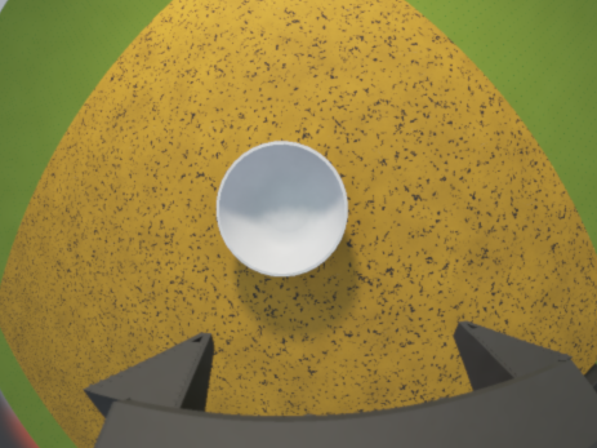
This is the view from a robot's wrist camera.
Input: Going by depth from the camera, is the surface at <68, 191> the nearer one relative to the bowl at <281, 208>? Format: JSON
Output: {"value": false}
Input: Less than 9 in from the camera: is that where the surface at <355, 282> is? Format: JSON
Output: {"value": false}
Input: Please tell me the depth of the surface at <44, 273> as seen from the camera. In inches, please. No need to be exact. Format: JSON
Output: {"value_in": 17}
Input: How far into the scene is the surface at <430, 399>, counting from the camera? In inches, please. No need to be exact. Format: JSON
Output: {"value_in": 12}
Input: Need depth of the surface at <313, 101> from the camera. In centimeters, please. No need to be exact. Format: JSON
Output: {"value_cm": 32}
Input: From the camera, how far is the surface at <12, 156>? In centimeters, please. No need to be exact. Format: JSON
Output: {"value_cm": 143}
